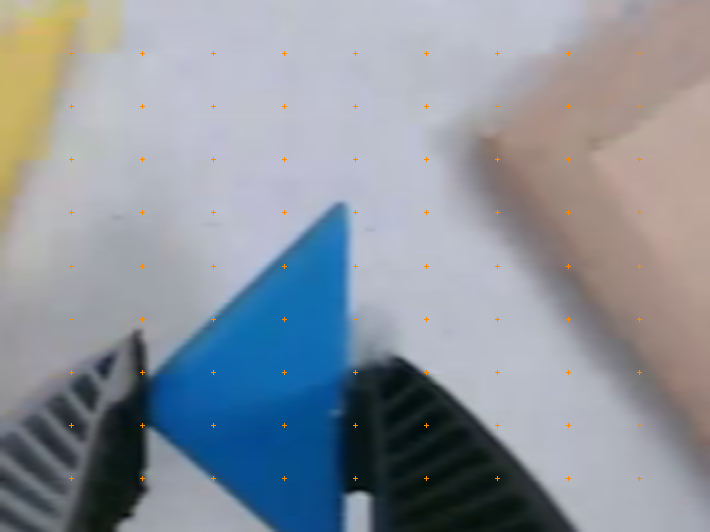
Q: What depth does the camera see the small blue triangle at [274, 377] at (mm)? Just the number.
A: 116
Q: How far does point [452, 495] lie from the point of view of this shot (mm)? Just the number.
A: 101
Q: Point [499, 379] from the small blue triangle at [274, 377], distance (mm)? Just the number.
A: 55
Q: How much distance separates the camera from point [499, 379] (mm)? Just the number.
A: 160
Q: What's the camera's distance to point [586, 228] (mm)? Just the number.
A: 149
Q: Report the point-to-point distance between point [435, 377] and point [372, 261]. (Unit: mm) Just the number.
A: 21
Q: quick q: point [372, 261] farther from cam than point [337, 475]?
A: Yes
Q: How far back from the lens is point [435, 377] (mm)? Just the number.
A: 160
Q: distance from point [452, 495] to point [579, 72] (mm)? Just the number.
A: 73
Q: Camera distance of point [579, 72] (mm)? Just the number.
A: 148
